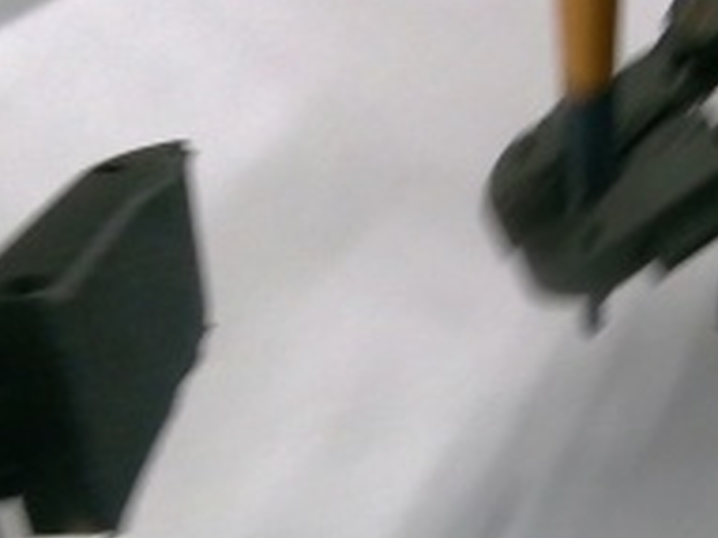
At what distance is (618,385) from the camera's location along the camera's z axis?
0.812ft

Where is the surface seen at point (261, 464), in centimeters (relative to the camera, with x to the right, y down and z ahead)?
(-2.3, 4.8, 20.0)

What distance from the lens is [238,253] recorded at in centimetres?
23.2

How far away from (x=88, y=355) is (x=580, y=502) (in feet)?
0.569

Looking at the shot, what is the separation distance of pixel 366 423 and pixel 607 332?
9.2 centimetres

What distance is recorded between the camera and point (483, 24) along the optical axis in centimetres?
33.0

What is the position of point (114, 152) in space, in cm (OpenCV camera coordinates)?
(-6.9, -3.3, 23.9)

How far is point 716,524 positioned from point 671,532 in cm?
1.7

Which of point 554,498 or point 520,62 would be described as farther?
point 520,62

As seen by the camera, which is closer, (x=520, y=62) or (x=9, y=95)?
(x=9, y=95)

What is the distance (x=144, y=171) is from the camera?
0.331 ft

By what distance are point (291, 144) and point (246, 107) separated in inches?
0.76

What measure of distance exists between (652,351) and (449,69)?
0.128 metres

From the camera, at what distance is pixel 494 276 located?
0.256m

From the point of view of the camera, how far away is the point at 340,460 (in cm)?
20.6

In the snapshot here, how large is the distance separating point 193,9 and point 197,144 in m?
0.060

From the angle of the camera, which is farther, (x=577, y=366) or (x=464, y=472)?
(x=577, y=366)

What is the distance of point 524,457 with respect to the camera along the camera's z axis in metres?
0.223

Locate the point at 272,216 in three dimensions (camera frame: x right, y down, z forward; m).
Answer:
(-0.025, -0.015, 0.242)

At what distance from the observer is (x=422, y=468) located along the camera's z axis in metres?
0.212

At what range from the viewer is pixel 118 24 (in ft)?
0.875

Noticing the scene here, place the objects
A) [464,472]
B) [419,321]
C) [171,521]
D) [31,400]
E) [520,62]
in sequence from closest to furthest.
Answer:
[31,400] < [171,521] < [464,472] < [419,321] < [520,62]

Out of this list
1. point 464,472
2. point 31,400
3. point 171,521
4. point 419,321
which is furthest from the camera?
point 419,321
